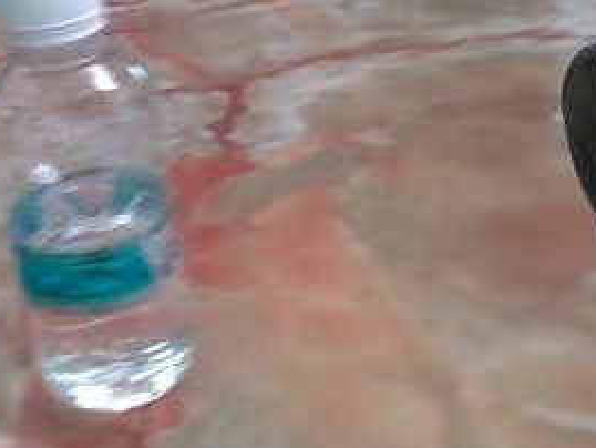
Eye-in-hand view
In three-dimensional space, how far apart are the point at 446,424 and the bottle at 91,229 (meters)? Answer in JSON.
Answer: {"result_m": 0.118}
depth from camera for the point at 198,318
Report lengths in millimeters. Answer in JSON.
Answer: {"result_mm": 328}
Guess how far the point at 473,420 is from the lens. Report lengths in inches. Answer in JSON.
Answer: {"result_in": 10.9}
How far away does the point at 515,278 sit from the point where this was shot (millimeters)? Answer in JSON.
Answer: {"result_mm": 339}
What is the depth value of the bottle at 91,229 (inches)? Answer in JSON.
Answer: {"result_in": 9.9}
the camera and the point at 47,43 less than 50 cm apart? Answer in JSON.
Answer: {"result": true}
